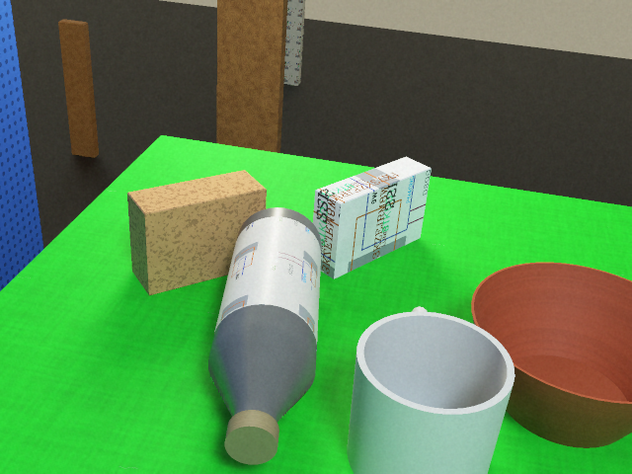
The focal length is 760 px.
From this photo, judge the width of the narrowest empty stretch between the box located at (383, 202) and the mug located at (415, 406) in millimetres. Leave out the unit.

124

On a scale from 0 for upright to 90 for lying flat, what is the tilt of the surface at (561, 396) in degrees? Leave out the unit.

19

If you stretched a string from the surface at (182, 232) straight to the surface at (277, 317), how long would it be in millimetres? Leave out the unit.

149

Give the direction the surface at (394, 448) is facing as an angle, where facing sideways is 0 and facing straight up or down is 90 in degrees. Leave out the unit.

1

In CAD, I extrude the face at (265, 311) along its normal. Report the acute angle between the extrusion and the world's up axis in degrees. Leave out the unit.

1

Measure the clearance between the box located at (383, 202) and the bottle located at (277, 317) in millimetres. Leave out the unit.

13

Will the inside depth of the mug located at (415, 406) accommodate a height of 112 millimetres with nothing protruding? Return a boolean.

False

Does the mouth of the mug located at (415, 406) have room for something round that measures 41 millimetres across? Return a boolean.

True

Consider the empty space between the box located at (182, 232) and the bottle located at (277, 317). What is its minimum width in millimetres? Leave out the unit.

5

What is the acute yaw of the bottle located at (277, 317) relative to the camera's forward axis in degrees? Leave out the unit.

1

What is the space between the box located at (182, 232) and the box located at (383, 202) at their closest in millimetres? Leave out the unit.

40

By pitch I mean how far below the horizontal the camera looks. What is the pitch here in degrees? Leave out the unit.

31

